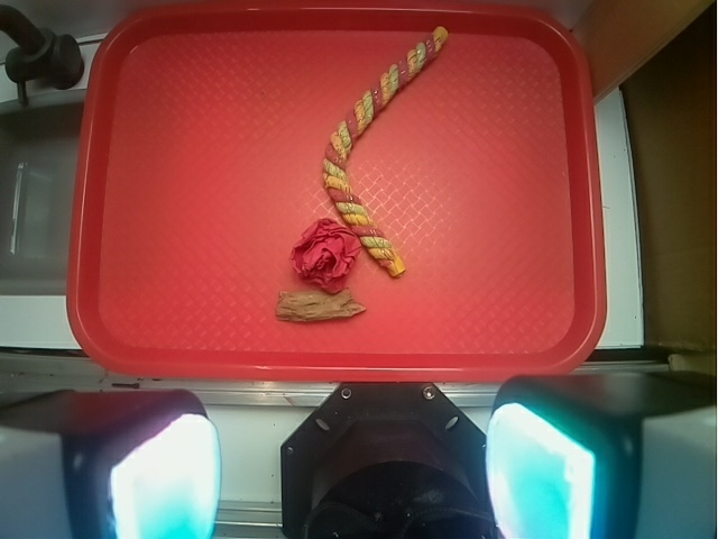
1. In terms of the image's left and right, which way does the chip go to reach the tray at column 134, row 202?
left
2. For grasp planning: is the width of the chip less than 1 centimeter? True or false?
false
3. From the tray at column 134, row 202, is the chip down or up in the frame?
down
